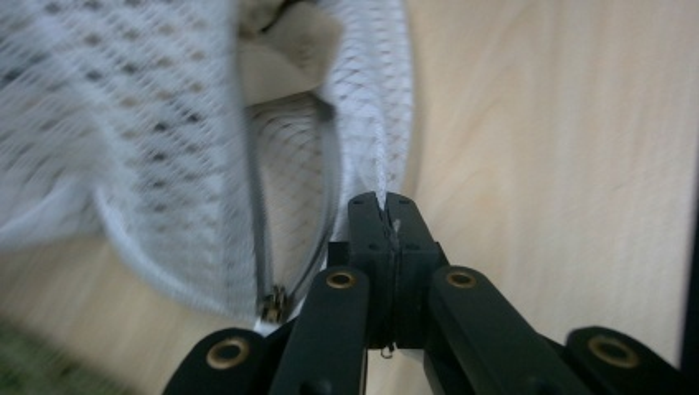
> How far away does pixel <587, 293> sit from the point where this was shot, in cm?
about 11.3 centimetres
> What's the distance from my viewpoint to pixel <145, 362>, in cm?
about 10.7 centimetres
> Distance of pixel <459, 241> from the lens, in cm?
about 12.5 centimetres
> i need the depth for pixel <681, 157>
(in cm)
about 11.9 centimetres
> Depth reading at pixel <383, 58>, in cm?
about 11.8 centimetres
